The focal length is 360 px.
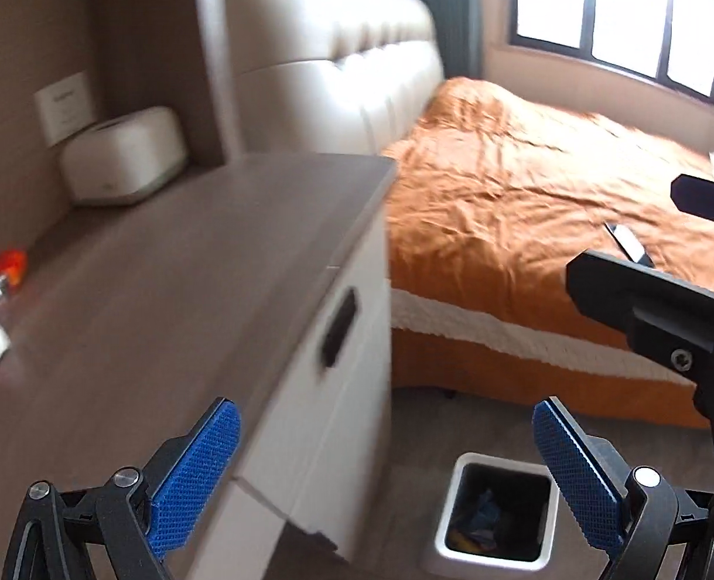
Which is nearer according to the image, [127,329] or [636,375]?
[127,329]

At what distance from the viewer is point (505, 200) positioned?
2.706 ft

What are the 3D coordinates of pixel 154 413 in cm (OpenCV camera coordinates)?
(-10.5, 6.2, 15.7)

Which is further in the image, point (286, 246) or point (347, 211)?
point (347, 211)

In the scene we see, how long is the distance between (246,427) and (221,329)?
65 millimetres

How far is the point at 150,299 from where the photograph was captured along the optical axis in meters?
0.226

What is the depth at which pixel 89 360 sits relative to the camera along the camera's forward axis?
0.186 meters

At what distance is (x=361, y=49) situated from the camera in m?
0.824

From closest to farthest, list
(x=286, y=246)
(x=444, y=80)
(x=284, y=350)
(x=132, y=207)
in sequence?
(x=284, y=350)
(x=286, y=246)
(x=132, y=207)
(x=444, y=80)

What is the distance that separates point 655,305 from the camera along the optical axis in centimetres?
6.0

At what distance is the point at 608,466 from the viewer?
64 millimetres

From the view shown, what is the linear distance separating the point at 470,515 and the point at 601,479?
2.464 feet

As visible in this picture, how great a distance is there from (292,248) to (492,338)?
55.8cm

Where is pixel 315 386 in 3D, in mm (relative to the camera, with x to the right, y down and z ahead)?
(-34, 78, 286)

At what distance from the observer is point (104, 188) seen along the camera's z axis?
1.121 feet

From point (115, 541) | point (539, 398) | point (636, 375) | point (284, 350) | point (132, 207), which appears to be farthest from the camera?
point (539, 398)

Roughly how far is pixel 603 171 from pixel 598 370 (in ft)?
2.510

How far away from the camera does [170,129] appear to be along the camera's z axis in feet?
1.189

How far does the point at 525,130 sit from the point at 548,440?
4.866ft

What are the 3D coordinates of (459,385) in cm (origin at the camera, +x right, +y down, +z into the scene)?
(25.9, 24.3, 86.8)

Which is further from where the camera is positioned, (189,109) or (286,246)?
(189,109)

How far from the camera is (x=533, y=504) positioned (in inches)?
23.81

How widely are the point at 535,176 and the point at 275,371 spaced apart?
39.73 inches
